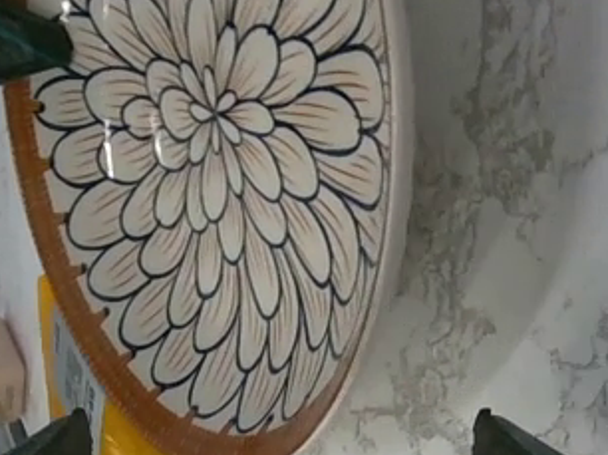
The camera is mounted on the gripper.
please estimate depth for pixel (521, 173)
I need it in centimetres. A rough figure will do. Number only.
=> 16
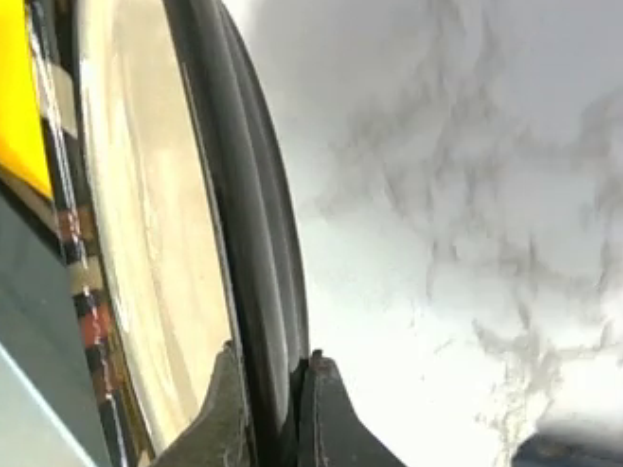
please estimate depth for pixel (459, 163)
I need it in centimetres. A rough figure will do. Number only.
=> 26
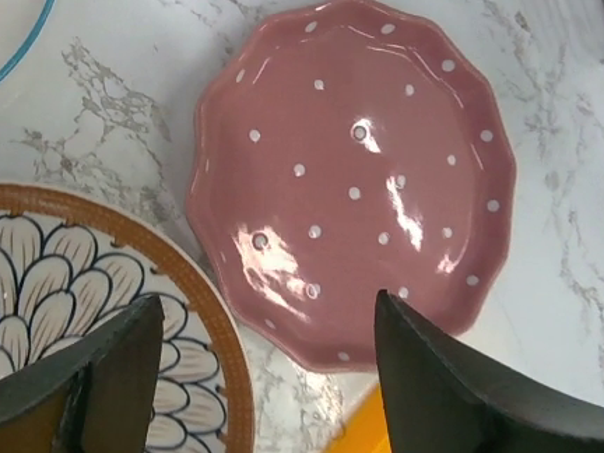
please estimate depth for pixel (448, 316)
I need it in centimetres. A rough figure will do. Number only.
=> 32
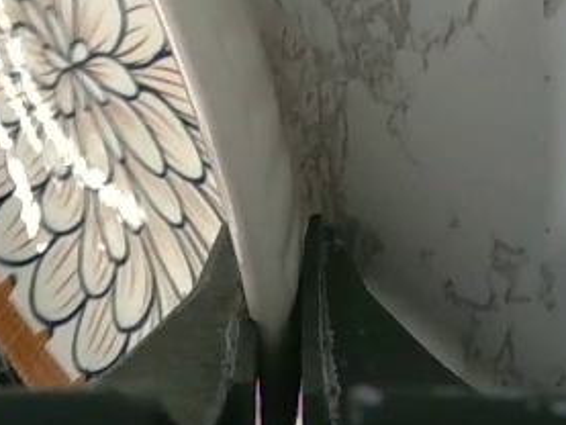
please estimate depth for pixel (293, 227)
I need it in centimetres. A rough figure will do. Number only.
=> 11
